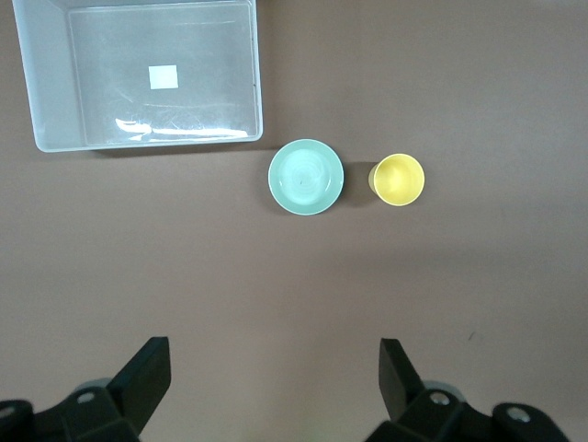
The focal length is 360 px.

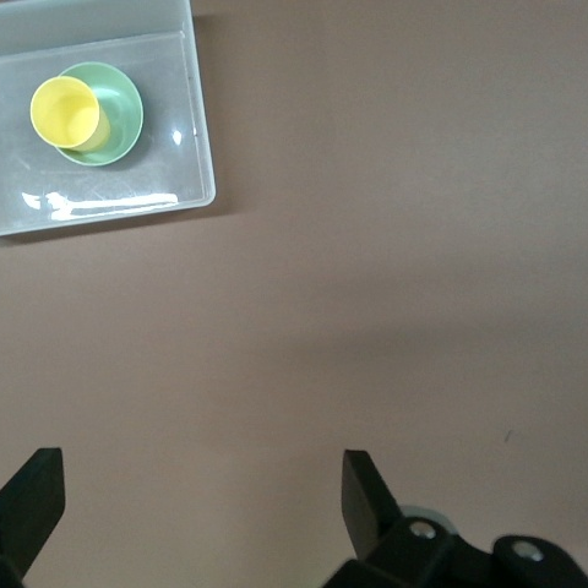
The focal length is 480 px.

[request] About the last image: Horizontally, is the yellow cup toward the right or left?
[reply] left
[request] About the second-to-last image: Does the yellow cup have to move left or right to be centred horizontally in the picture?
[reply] left
